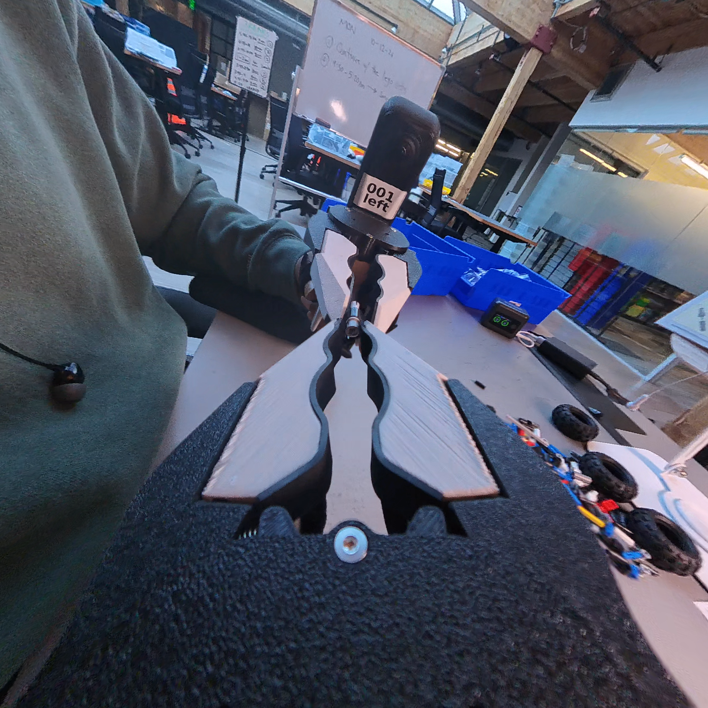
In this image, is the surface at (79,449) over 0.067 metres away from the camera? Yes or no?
yes
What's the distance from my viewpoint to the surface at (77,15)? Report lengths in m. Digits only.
0.212
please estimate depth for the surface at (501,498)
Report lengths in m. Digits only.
0.063
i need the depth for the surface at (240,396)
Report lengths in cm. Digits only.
9.0
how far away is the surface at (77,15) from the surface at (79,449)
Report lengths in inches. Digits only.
11.9
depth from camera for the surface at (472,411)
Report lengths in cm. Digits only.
8.5
